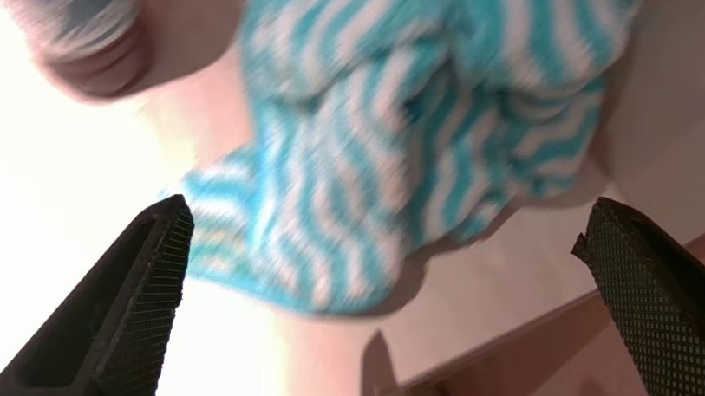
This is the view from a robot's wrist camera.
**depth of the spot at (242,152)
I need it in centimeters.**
28.4

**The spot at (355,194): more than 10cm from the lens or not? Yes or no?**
yes

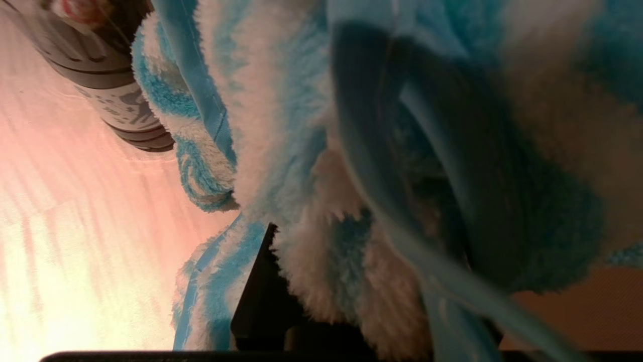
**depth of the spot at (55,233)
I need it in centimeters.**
25.6

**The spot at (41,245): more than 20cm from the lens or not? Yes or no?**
yes

